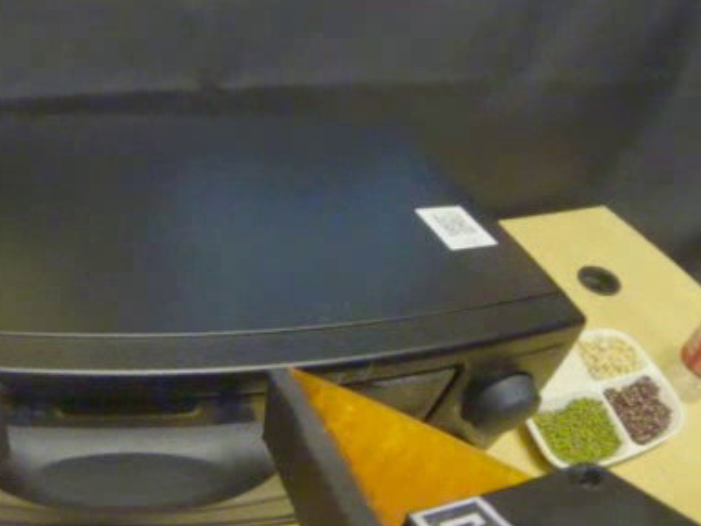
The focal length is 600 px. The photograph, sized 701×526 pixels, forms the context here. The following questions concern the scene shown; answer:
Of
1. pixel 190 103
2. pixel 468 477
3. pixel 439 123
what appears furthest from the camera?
pixel 439 123

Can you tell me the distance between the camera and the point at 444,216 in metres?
0.30

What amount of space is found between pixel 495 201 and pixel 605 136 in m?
0.19

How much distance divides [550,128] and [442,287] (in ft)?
1.66

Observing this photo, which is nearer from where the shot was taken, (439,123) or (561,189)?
(439,123)

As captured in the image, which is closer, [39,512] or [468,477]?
[468,477]

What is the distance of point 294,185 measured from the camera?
308mm

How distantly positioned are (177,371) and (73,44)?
36.6 cm

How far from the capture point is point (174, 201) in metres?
0.27

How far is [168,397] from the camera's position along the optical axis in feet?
0.62

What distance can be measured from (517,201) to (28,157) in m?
0.61

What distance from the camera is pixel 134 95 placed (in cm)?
45.5

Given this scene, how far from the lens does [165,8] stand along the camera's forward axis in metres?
0.41

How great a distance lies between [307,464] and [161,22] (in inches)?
16.89

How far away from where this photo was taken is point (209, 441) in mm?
174

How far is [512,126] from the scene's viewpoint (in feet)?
2.12

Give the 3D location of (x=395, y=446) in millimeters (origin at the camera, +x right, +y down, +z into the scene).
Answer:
(13, 46, 125)

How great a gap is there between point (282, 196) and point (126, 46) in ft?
0.83

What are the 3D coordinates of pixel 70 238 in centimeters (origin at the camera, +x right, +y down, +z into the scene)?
(-12.0, -0.9, 23.2)

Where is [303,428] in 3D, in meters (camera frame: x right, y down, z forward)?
(-0.008, 0.044, 0.133)

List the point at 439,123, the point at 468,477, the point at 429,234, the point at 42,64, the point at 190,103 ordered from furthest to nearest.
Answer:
the point at 439,123, the point at 190,103, the point at 42,64, the point at 429,234, the point at 468,477

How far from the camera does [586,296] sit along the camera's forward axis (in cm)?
59.2

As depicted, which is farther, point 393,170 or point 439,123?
point 439,123
